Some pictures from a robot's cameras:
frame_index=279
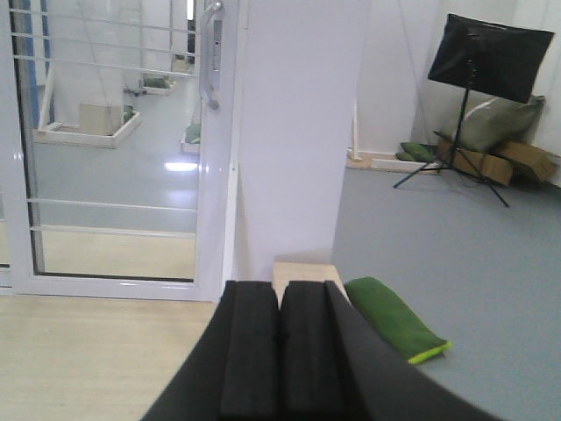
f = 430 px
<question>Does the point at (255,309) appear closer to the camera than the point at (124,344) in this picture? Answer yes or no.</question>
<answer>yes</answer>
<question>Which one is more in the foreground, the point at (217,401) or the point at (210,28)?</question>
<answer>the point at (217,401)</answer>
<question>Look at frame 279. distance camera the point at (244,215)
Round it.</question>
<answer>1.6 metres</answer>
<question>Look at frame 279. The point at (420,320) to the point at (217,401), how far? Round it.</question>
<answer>1.7 metres</answer>
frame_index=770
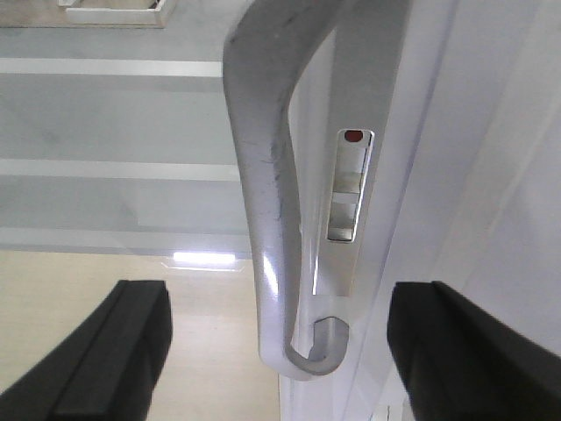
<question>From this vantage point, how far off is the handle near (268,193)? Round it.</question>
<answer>0.2 metres</answer>
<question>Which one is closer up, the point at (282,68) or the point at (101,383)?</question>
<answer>the point at (101,383)</answer>
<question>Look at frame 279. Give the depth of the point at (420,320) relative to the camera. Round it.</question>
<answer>1.7 metres</answer>
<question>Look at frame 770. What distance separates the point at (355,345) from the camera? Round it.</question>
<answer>0.3 metres</answer>
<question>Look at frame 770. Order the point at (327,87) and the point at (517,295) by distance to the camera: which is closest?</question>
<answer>the point at (327,87)</answer>
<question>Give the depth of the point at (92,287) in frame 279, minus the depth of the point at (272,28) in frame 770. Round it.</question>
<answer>1.5 metres</answer>
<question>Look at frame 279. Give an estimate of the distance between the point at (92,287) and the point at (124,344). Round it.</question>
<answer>0.3 metres</answer>
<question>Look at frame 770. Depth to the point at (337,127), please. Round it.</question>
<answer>0.2 metres</answer>
